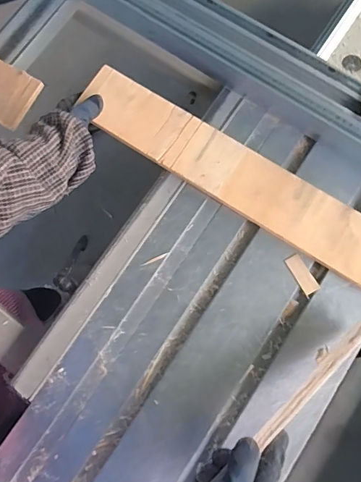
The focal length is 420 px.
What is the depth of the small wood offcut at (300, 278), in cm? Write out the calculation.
Endpoints: (288, 256), (314, 294)
True size ≈ 6.2 cm
Size in the image = √((314 - 288)² + (294 - 256)²) = 46 px
Distance from the camera = focal length · true size / size in the image = 420 · 6.2 / 46 = 56.6 cm
